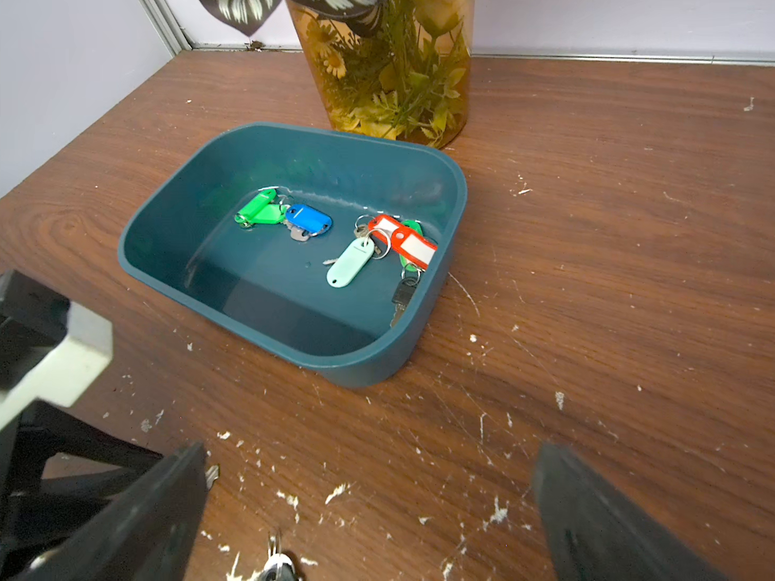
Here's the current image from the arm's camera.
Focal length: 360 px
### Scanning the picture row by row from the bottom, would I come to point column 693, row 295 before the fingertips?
No.

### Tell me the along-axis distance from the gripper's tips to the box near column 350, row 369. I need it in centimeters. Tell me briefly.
Roughly 8.2 cm ahead of the tips.

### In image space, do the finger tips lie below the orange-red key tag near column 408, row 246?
Yes.

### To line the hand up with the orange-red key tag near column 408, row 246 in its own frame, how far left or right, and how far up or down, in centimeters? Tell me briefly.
Shift 4.3 cm to the right and 2.9 cm down.

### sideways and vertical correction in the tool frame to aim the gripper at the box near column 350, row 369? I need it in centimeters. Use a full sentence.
Move the gripper 0.2 cm to the left and 4.2 cm down.

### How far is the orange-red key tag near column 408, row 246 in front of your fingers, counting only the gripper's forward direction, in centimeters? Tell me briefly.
20.0 cm along the approach axis.

